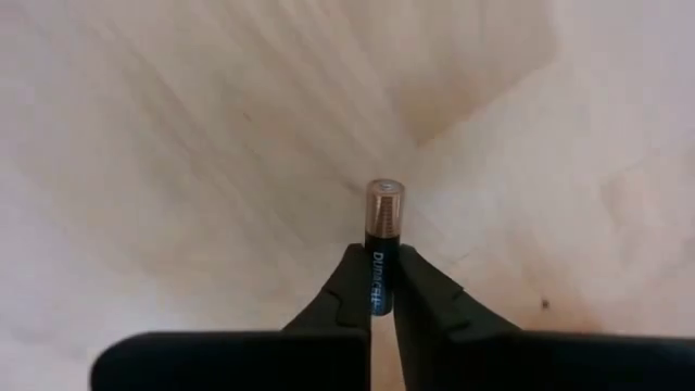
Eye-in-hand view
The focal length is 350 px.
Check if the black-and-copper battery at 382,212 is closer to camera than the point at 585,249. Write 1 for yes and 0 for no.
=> 1
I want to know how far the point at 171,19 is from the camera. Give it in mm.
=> 78 millimeters
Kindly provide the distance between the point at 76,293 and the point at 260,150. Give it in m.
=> 0.072 meters
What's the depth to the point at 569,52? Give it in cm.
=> 9.4 centimeters
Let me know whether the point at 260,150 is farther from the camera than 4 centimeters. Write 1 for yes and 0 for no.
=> 1
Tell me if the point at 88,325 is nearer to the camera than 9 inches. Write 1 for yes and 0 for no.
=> 1
